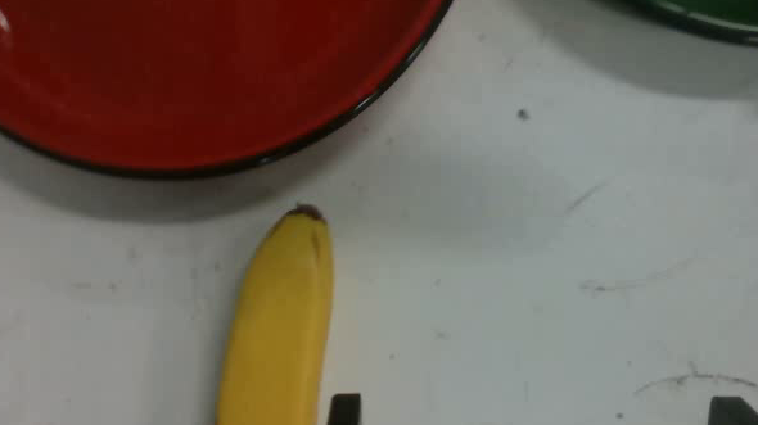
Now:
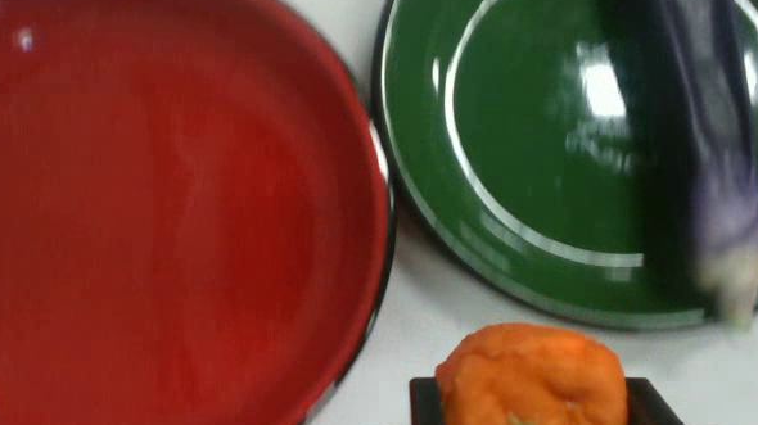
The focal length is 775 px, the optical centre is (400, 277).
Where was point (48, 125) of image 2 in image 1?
out of view
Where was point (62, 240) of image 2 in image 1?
out of view
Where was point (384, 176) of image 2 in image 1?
out of view
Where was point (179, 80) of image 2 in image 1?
out of view
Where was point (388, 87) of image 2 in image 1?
out of view
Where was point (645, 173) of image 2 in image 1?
out of view
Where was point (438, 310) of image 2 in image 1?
[509, 16]
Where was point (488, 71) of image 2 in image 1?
out of view
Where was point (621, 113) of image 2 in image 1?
out of view
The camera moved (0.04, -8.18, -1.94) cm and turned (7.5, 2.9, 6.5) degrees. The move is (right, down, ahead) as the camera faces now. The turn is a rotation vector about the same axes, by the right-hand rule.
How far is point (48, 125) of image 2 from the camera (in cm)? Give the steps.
In image 1: out of view, so can't triangulate
Estimated depth ≈ 35.6 cm
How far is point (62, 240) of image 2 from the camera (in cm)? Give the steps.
In image 1: out of view, so can't triangulate
Estimated depth ≈ 35.1 cm
